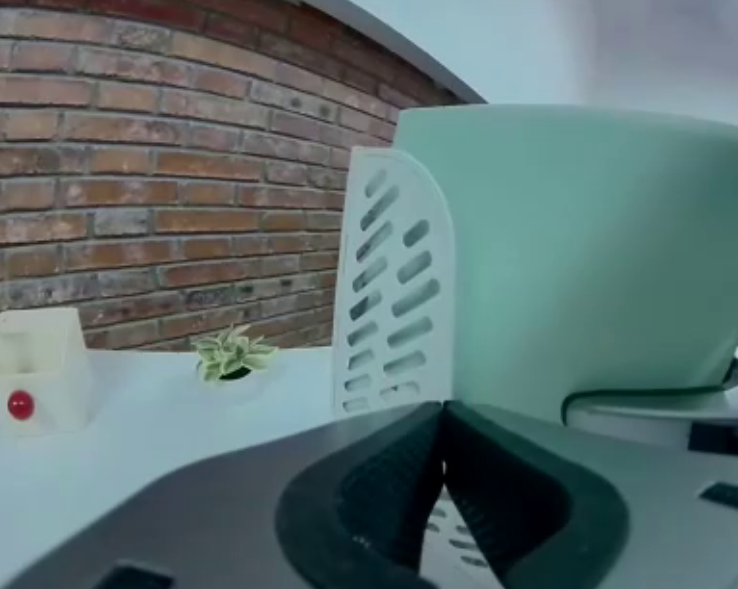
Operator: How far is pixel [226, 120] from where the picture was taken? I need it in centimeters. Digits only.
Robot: 54.1
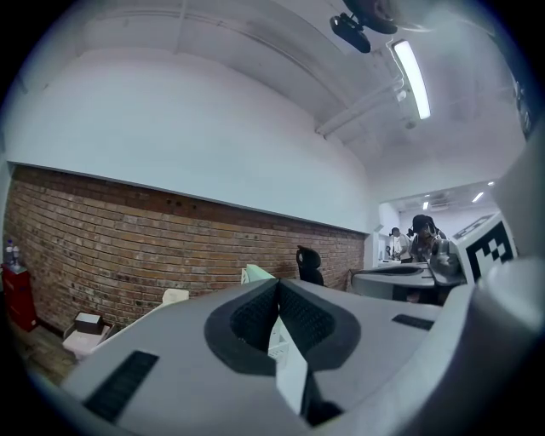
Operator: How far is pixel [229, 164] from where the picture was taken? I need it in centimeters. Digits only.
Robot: 89.9
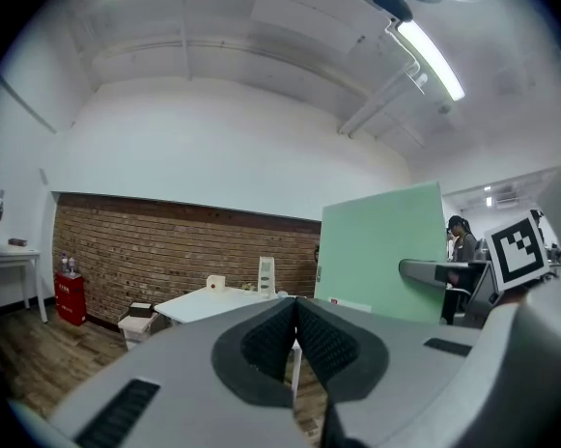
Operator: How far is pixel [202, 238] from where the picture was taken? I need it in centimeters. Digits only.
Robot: 128.2
